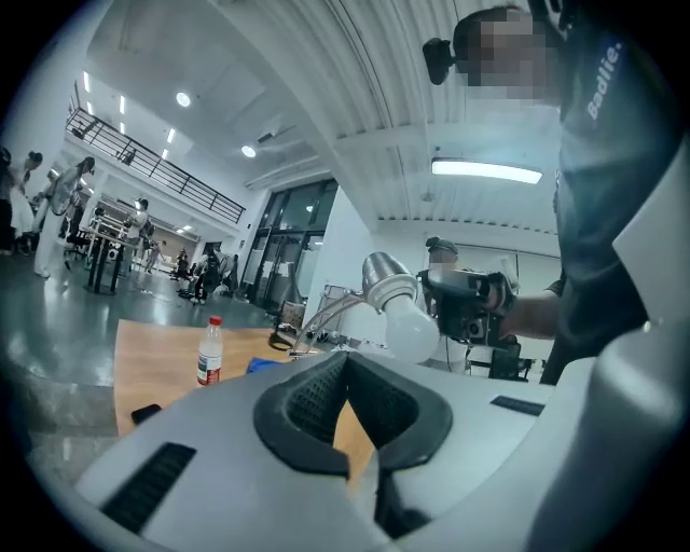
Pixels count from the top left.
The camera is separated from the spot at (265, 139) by 333.1cm.
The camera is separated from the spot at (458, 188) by 183.7cm.
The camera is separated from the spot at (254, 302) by 443.1cm.
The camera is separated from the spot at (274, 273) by 446.2cm.
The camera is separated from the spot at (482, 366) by 206.4cm.
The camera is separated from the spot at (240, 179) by 473.4cm.
